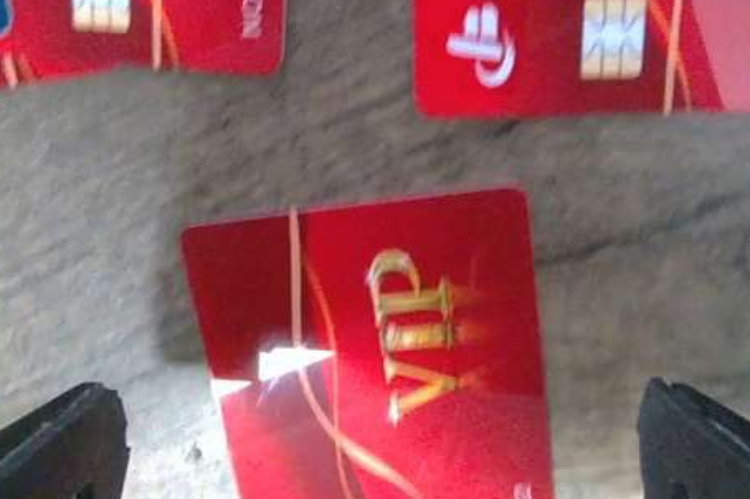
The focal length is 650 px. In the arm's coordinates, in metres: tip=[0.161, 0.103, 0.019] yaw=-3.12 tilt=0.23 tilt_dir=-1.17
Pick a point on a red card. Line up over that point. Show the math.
Red card: pixel (392, 460)
Going straight down, the gripper lands at: (387, 387)
Offset right in the picture: about 0.001 m
Offset up in the picture: about -0.014 m
Picture right, in the arm's axes = (cos(yaw), sin(yaw)) = (cos(-3.12), sin(-3.12)) = (-1.000, -0.022)
Picture up, in the arm's axes = (-sin(yaw), cos(yaw)) = (0.022, -1.000)
Move = offset right * picture right + offset up * picture up = 0.001 * (-1.000, -0.022) + (-0.014) * (0.022, -1.000) = (-0.001, 0.014) m
Target = tip + move = (0.161, 0.103) + (-0.001, 0.014) = (0.160, 0.117) m
Distance to move = sqrt((-0.001)^2 + 0.014^2) = 0.014 m
Lined up before the move (within 0.02 m)? 0.014 < 0.02, so yes
